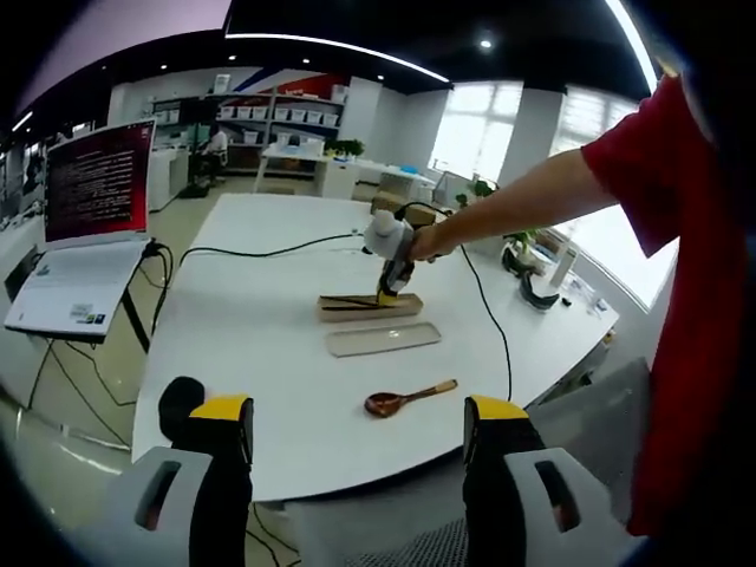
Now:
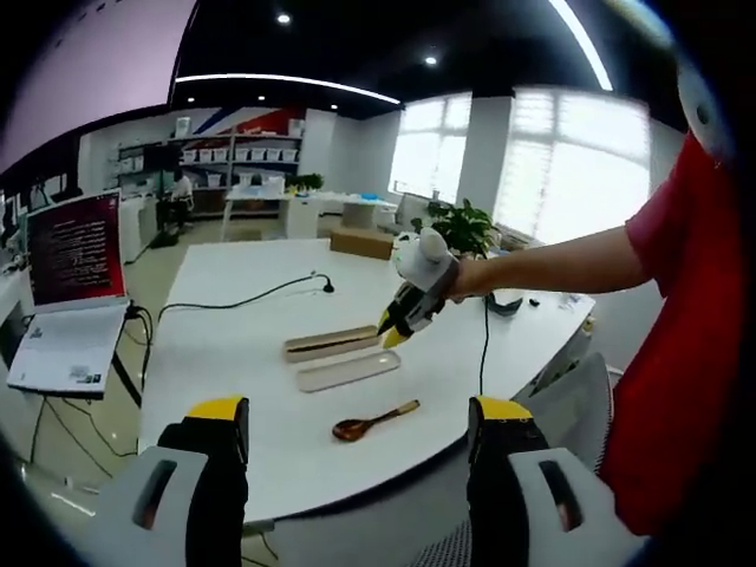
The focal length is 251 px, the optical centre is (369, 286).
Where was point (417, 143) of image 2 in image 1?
[462, 124]
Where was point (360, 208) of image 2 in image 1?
[398, 180]
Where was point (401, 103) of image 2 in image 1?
[449, 82]
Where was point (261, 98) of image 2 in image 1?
[306, 61]
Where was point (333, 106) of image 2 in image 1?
[380, 77]
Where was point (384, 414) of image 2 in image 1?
[420, 390]
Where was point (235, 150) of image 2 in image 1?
[275, 110]
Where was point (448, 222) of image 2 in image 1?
hidden
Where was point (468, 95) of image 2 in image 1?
[519, 84]
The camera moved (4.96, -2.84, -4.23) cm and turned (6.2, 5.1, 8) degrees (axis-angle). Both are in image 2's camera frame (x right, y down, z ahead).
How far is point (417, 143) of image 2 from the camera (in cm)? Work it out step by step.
Match in image 1: (462, 124)
Lens distortion: too large to triangulate
Estimated depth ≈ 408.9 cm
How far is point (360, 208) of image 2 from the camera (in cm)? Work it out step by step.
Match in image 1: (398, 180)
Lens distortion: too large to triangulate
Estimated depth ≈ 376.0 cm
